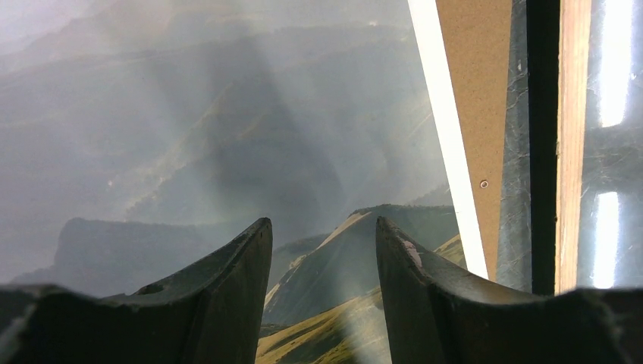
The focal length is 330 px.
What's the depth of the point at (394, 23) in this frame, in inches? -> Roughly 6.0in.
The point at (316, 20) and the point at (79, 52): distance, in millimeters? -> My estimate is 103mm.
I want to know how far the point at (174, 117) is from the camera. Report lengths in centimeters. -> 15.5cm from the camera.
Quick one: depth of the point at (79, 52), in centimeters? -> The camera is 13.8cm from the point at (79, 52).
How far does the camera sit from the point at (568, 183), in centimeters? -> 19.8cm.
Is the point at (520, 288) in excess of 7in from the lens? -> yep
